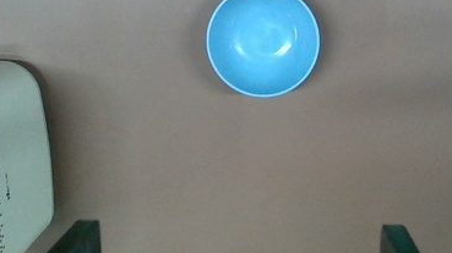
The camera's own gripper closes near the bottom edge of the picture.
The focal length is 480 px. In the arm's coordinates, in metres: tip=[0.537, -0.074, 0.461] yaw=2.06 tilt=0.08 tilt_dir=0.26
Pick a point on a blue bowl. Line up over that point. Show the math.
Blue bowl: at (262, 29)
Spot straight below the gripper: (269, 61)
Error right in the image ≈ -0.008 m
Error up in the image ≈ 0.040 m
Image right, in the arm's axes = (cos(yaw), sin(yaw)) = (cos(2.06), sin(2.06)) = (-0.470, 0.883)
Image up, in the arm's axes = (-sin(yaw), cos(yaw)) = (-0.883, -0.470)
Move = error right · image right + error up · image up = -0.008 · (-0.470, 0.883) + 0.040 · (-0.883, -0.470) = (-0.032, -0.026) m
New position = tip + move = (0.537, -0.074) + (-0.032, -0.026) = (0.505, -0.100) m
Distance to move = √((-0.032)² + (-0.026)²) = 0.041 m
Lined up to begin with (within 0.02 m)? 0.041 ≥ 0.02, so no
